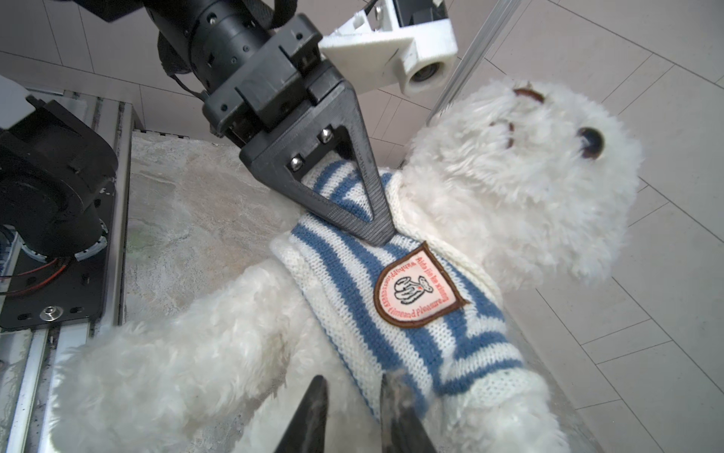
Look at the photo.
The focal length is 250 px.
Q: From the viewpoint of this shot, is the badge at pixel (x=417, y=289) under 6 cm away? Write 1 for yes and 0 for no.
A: 0
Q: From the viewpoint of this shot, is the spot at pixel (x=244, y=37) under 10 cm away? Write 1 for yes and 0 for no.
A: 0
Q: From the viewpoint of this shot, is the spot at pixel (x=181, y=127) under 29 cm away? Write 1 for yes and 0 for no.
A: 0
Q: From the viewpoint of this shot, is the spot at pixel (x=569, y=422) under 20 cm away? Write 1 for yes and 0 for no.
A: 0
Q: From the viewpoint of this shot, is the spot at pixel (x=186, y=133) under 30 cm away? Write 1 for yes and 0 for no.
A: 0
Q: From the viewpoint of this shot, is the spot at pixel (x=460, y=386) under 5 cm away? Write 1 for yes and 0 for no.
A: 0
